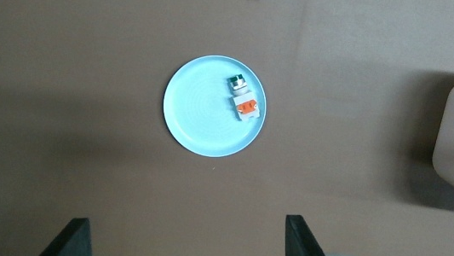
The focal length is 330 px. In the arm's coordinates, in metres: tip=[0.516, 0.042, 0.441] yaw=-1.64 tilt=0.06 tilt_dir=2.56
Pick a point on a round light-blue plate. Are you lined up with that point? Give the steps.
Round light-blue plate: at (200, 108)
Going straight down, the gripper lands at: (212, 98)
Gap right in the picture: about -0.023 m
Gap up in the picture: about -0.019 m
Picture right, in the arm's axes = (cos(yaw), sin(yaw)) = (cos(-1.64), sin(-1.64)) = (-0.069, -0.998)
Picture up, in the arm's axes = (-sin(yaw), cos(yaw)) = (0.998, -0.069)
Move = gap right * picture right + gap up * picture up = -0.023 * (-0.069, -0.998) + (-0.019) * (0.998, -0.069) = (-0.017, 0.024) m
New position = tip + move = (0.516, 0.042) + (-0.017, 0.024) = (0.499, 0.066) m
Distance to move = sqrt((-0.017)^2 + 0.024^2) = 0.029 m
Lined up (within 0.02 m)? 0.029 >= 0.02, so no
